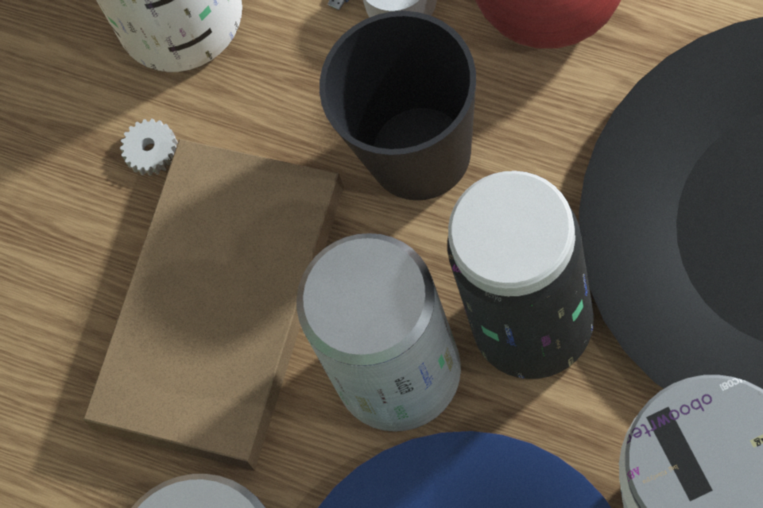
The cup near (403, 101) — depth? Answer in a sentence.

The depth at the cup near (403, 101) is 1154 mm.

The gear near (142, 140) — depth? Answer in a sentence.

The depth at the gear near (142, 140) is 1174 mm.

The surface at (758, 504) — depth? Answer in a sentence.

The depth at the surface at (758, 504) is 947 mm.

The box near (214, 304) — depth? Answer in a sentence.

The depth at the box near (214, 304) is 1120 mm.

